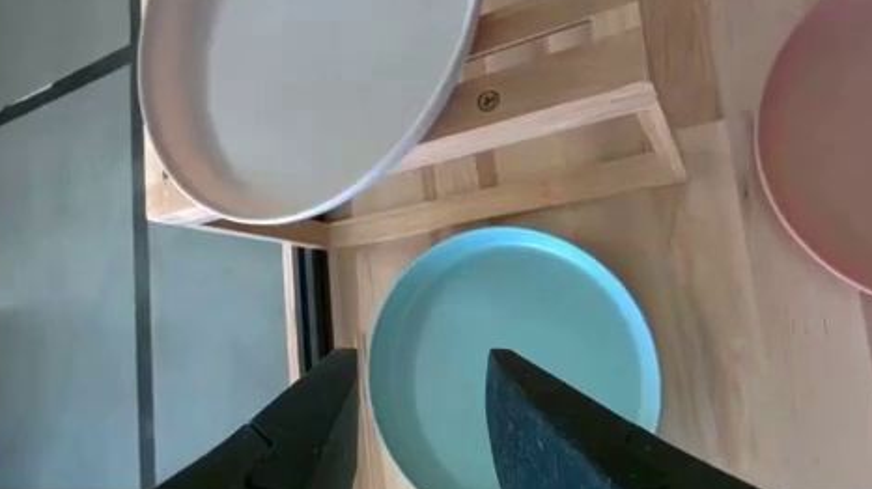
<question>Operator check: the pink plate at pixel (863, 120) left or right of TCP?
[1] right
[2] left</question>
<answer>1</answer>
<question>does the gripper need to shift left to line up with the off-white plate at pixel (310, 23)
[1] No
[2] Yes</question>
<answer>2</answer>
<question>The blue plate at pixel (503, 288) sideways from the fingers: how far?
[1] 7 centimetres left
[2] 7 centimetres right</question>
<answer>2</answer>
<question>The off-white plate at pixel (310, 23) — how far ahead of the fingertips along the approach axis?
[1] 89 centimetres
[2] 10 centimetres
[3] 20 centimetres
[4] 42 centimetres</question>
<answer>3</answer>
